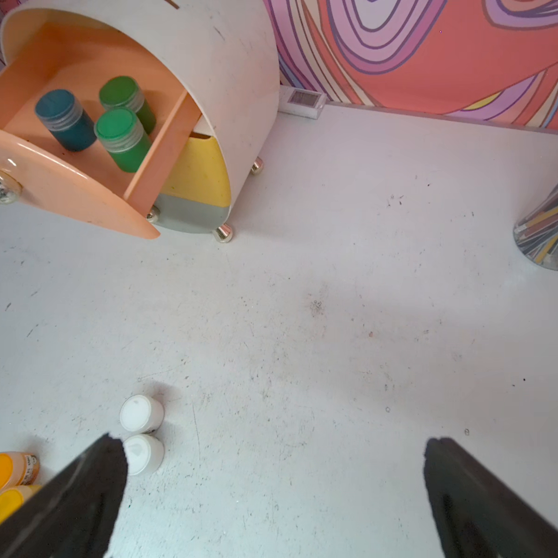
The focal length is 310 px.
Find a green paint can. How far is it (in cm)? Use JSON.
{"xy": [120, 132], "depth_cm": 24.4}
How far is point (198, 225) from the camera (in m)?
0.405
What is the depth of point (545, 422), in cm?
31.7
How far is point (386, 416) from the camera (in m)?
0.329
